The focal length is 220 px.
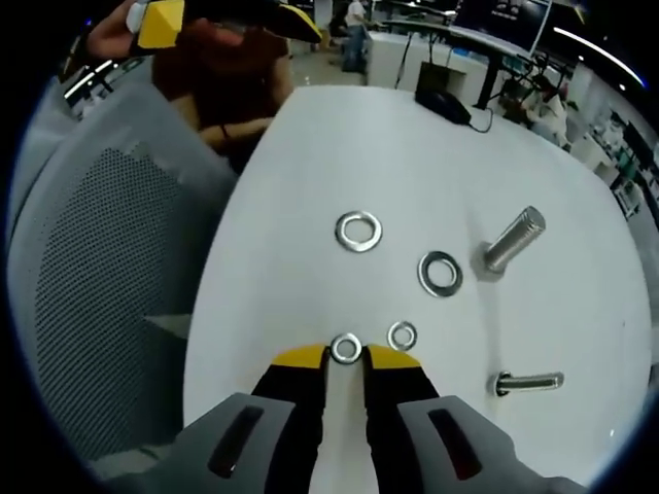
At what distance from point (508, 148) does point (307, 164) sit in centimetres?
32.7

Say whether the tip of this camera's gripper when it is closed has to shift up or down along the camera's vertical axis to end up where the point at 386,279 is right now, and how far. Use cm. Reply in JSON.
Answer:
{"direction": "up", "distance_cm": 4.2}

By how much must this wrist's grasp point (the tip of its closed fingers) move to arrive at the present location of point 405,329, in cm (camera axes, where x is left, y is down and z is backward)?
(-3.9, -1.1, -0.3)

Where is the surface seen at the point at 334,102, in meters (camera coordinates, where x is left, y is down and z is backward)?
(0.007, -0.236, -0.289)

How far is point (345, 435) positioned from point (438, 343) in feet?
0.275

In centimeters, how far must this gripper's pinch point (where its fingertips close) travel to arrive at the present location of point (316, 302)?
3.6

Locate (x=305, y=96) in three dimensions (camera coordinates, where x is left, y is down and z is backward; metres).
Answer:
(0.058, -0.270, -0.309)

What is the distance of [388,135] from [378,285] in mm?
192

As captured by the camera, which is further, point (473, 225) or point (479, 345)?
point (473, 225)

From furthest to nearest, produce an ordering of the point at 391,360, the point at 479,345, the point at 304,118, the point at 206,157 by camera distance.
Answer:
the point at 304,118 > the point at 206,157 > the point at 479,345 > the point at 391,360

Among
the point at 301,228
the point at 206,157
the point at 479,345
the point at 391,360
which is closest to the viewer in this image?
the point at 391,360

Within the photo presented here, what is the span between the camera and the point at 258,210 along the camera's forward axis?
17.8cm

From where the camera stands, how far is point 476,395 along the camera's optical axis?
102mm

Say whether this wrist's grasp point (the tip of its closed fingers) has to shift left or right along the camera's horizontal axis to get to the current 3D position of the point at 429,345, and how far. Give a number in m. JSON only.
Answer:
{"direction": "right", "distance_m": 0.055}

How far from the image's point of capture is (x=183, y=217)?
0.560ft

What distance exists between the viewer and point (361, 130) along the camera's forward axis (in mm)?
242

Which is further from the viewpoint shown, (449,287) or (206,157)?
(206,157)

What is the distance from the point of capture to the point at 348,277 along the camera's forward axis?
147 mm

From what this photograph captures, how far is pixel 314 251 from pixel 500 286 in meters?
0.153

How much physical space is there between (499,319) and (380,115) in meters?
0.289

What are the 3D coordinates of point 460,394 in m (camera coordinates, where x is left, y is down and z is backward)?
(-0.081, 0.095, -0.104)

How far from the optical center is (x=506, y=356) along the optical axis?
0.369 ft

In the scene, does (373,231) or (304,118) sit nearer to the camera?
(373,231)

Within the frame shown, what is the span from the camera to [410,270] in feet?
0.491

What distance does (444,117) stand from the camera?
27.7cm

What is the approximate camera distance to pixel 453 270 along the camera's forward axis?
0.148 meters

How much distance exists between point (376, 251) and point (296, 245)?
0.194 feet
